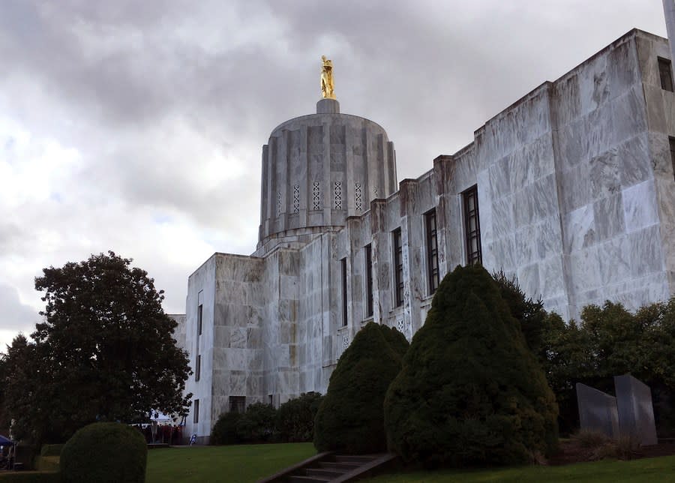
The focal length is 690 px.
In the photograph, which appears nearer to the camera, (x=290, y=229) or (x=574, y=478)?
(x=574, y=478)

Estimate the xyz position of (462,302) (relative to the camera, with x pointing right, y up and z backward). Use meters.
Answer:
(2.60, -1.27, -14.42)

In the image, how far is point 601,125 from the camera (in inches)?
925

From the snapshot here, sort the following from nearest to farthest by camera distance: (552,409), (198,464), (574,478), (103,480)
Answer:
1. (574,478)
2. (552,409)
3. (103,480)
4. (198,464)

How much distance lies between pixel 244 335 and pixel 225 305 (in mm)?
2449

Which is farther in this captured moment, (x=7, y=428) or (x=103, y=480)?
(x=7, y=428)

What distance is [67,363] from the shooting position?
1265 inches

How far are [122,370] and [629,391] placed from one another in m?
24.8

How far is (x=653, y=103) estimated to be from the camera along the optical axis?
22.1 m

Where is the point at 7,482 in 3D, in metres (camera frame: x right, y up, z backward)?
(-9.26, -6.76, -19.45)

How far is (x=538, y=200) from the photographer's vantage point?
83.8 feet

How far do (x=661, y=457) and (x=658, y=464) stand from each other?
0.74 metres

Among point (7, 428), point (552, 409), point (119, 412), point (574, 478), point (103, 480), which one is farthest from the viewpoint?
point (7, 428)

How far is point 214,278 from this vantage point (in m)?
47.8

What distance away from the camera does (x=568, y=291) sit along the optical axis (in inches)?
938

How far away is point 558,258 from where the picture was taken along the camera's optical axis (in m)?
24.4

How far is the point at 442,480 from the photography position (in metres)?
12.0

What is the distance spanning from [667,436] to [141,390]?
23840mm

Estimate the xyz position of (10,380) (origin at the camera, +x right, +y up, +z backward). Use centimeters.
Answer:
(-1569, -668, -3334)

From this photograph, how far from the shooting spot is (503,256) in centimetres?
2720

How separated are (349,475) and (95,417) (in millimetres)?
21186

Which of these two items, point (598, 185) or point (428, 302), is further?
point (428, 302)

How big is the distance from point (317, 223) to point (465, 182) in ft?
71.6
